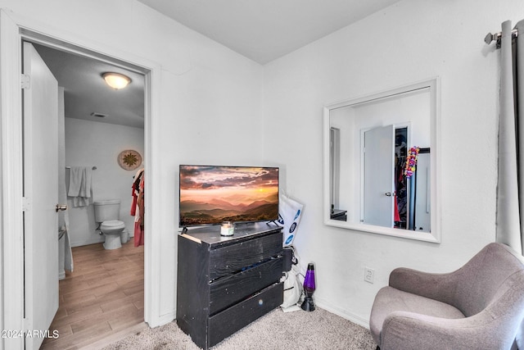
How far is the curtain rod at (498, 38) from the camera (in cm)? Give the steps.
Endpoints: (484, 41), (518, 35)
Real size ≈ 19.9 cm
Size in pixels = √((518 − 484)² + (41 − 35)²) = 35 px
Focal length ≈ 240 px
Distance = focal length × real size / size in pixels = 240 × 19.9 / 35 = 136.5 cm
